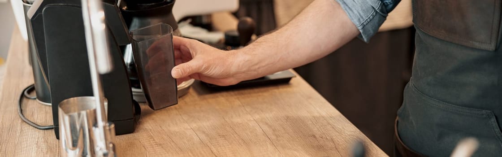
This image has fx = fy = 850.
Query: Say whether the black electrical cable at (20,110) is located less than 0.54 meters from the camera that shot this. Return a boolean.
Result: false
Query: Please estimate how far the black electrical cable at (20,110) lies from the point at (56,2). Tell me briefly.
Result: Roughly 0.26 meters in a straight line.
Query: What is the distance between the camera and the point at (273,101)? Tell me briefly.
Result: Roughly 1.34 meters from the viewpoint.
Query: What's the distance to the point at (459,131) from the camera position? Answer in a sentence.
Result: I'd say 1.21 meters.
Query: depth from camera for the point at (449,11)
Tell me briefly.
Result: Looks like 1.20 meters.
